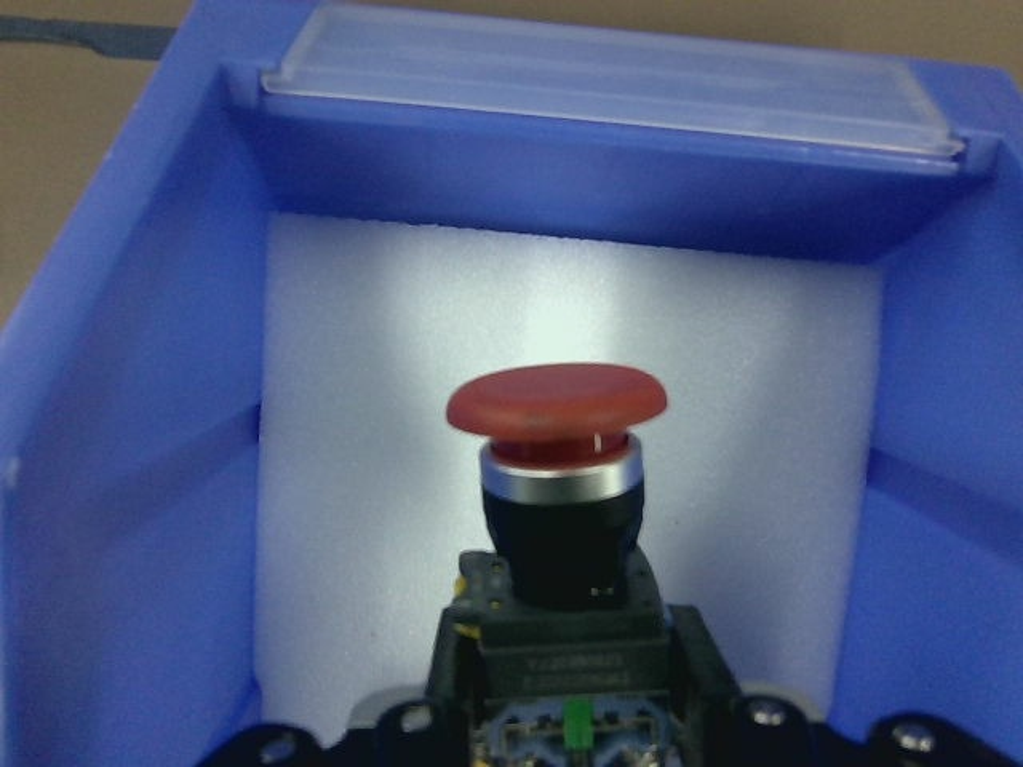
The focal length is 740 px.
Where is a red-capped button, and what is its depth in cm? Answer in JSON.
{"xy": [545, 414], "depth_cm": 12.9}
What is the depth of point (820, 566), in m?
0.221
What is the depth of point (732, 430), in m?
0.215
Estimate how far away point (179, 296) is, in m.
0.150
